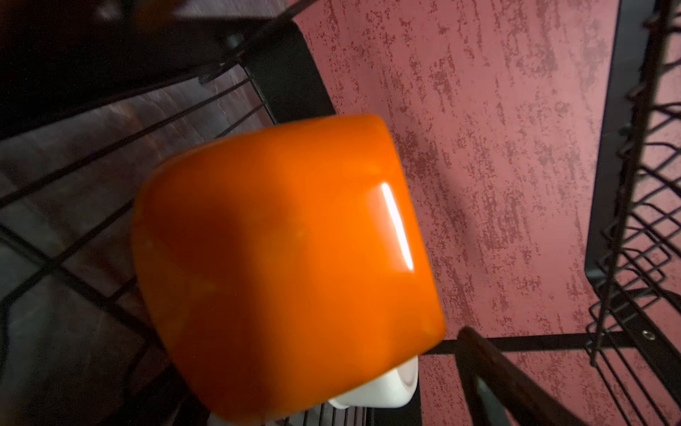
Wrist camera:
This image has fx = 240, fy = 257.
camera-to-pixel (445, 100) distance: 324 millimetres
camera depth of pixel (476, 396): 80 millimetres
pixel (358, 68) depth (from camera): 354 millimetres
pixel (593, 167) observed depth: 285 millimetres
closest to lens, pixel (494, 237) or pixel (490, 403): pixel (490, 403)
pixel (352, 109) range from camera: 371 millimetres
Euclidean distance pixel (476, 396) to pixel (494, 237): 313 millimetres
